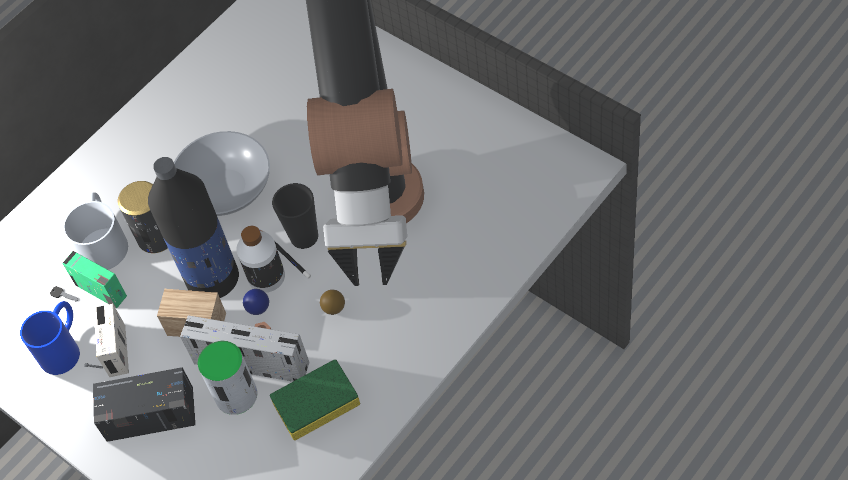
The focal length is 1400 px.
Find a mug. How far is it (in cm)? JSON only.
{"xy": [51, 339], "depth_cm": 223.3}
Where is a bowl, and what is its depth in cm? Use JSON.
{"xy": [227, 168], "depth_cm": 238.9}
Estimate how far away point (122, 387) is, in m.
2.106
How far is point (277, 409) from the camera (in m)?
2.101
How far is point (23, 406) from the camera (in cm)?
218.3
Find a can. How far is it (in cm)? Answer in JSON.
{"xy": [227, 377], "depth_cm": 203.9}
